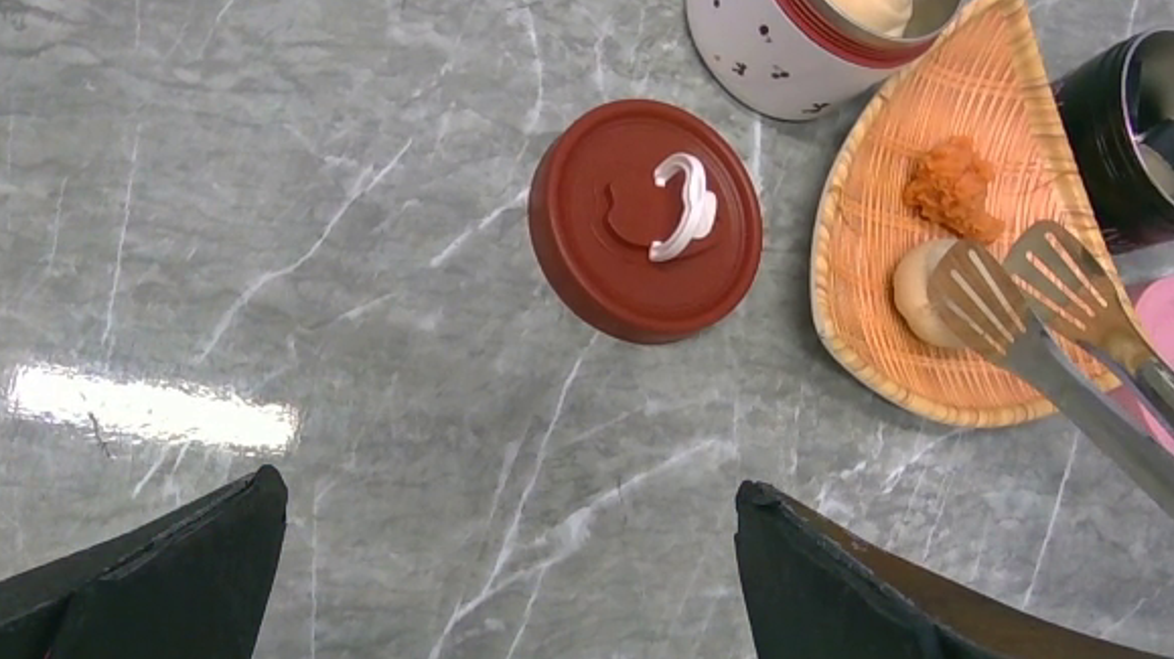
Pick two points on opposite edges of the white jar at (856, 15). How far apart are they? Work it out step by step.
Physical size ≈ 12.5 cm
Edges: (686, 15), (954, 15)
Size in the image = 954 − 686 = 268 px
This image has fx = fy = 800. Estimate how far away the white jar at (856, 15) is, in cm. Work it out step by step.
Depth = focal length × physical size ÷ size in the image = 800 × 12.5 ÷ 268 = 37.3 cm
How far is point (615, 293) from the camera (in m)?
0.356
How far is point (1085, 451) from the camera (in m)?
0.470
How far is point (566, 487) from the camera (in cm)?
35.2
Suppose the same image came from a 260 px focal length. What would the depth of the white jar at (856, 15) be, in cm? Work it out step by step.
Depth = focal length × physical size ÷ size in the image = 260 × 12.5 ÷ 268 = 12.1 cm
